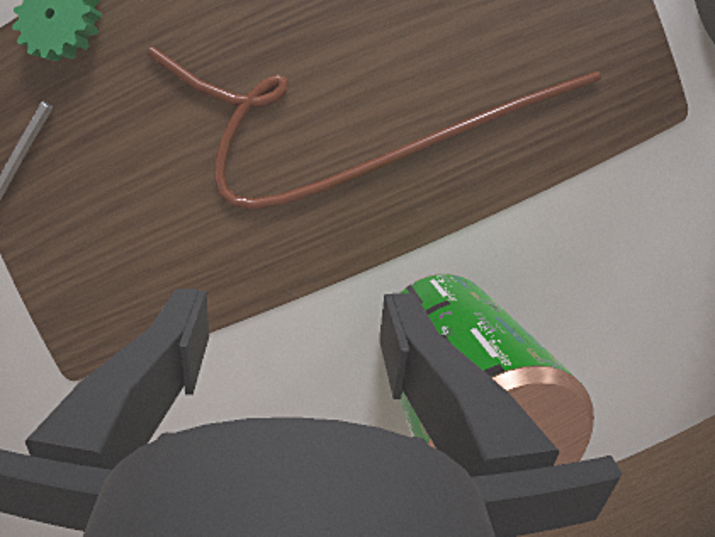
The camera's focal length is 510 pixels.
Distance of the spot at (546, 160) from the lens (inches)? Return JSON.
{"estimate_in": 10.4}
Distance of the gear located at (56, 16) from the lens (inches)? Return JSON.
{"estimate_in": 7.9}
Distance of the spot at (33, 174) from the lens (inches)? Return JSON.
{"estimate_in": 9.3}
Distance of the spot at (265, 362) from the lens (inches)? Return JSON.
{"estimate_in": 11.0}
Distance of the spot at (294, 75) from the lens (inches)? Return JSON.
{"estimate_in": 9.4}
